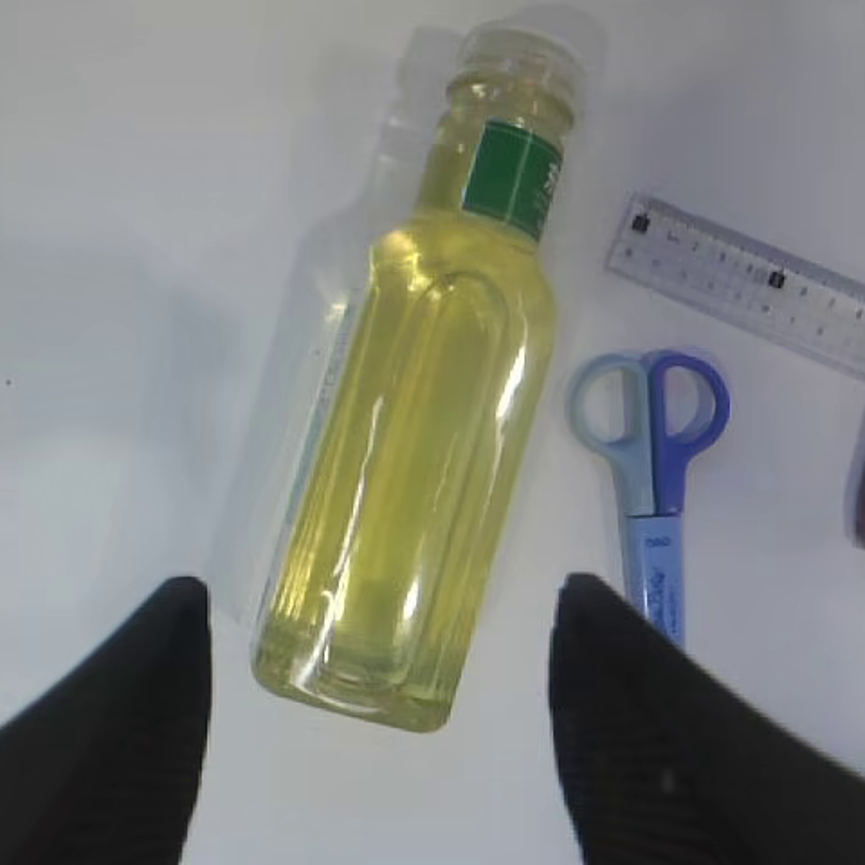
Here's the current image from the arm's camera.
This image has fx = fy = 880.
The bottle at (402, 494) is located 5 inches from the end effector's fingertips.
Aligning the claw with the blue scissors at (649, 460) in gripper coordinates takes 4 inches right and 2 inches down.
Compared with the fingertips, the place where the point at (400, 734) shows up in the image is lower.
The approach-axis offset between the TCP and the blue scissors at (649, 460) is 7 inches.
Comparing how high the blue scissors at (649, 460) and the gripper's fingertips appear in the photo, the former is higher.
